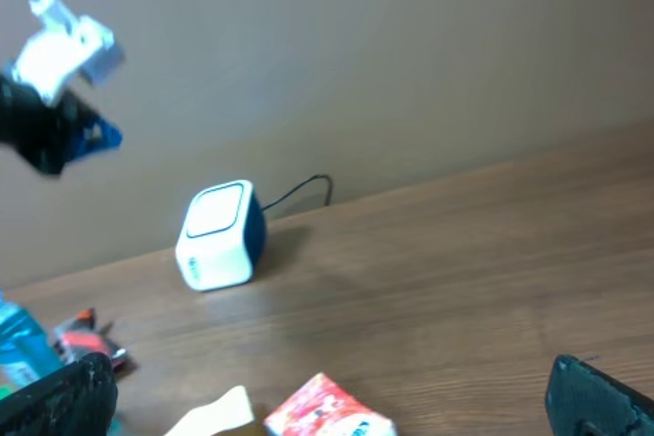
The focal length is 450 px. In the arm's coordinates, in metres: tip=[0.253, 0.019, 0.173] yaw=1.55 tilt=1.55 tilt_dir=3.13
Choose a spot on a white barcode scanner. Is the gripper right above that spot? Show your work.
White barcode scanner: at (220, 244)
Spot straight below the gripper: below the image
Offset right in the image ≈ -0.182 m
Offset up in the image ≈ 0.377 m
Image right, in the arm's axes = (cos(yaw), sin(yaw)) = (cos(1.55), sin(1.55)) = (0.021, 1.000)
Image up, in the arm's axes = (-sin(yaw), cos(yaw)) = (-1.000, 0.021)
Move = offset right × image right + offset up × image up = -0.182 × (0.021, 1.000) + 0.377 × (-1.000, 0.021) = (-0.381, -0.174) m
Goal = tip + move = (0.253, 0.019) + (-0.381, -0.174) = (-0.128, -0.155) m
Distance to move = √((-0.381)² + (-0.174)²) = 0.419 m
Lined up (within 0.02 m)? 0.419 ≥ 0.02, so no
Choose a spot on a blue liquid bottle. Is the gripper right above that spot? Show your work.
Blue liquid bottle: at (2, 330)
Spot straight below the gripper: below the image
Offset right in the image ≈ -0.279 m
Offset up in the image ≈ 0.186 m
Image right, in the arm's axes = (cos(yaw), sin(yaw)) = (cos(1.55), sin(1.55)) = (0.021, 1.000)
Image up, in the arm's axes = (-sin(yaw), cos(yaw)) = (-1.000, 0.021)
Move = offset right × image right + offset up × image up = -0.279 × (0.021, 1.000) + 0.186 × (-1.000, 0.021) = (-0.192, -0.275) m
Goal = tip + move = (0.253, 0.019) + (-0.192, -0.275) = (0.061, -0.256) m
Distance to move = √((-0.192)² + (-0.275)²) = 0.335 m
Lined up (within 0.02 m)? 0.335 ≥ 0.02, so no
